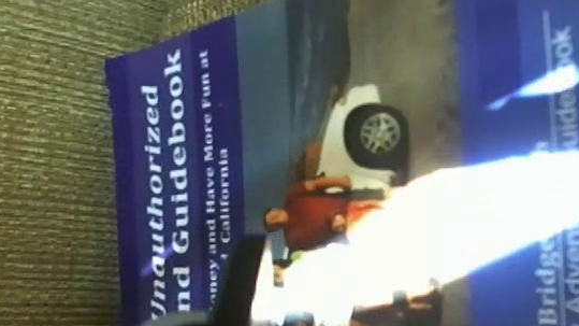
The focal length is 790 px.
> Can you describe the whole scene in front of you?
A printed cover in blue and purple lies on a tan, woven-looking surface, turned sideways in my view. It has white lettering and a photo of a white vehicle with a person in a red top. A bright glare washes out part of the cover, and a dark shape pokes in from the bottom edge.
> Please give distance of the point at x=201, y=267 from the book at x=409, y=137. (Unit: millimetres)
Approx. 95 millimeters.
> How far are the point at x=385, y=224 and the point at x=219, y=46 from each other? (Unit: millimetres)
Approx. 90 millimeters.
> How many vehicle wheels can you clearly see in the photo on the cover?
I can clearly see one wheel.
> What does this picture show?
It shows a sideways guidebook cover with a photo of a white vehicle and people on it, partly hidden by a strong glare.
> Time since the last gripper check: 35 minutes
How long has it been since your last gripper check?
It has been 35 minutes since my last gripper check.
> How far away does the point at x=279, y=260 sit from the point where this was shot? (Unit: millimetres)
Approx. 238 millimeters.
> Tell me the distance from the viewpoint to the book at x=409, y=137. (Unit: millimetres)
Approx. 204 millimeters.
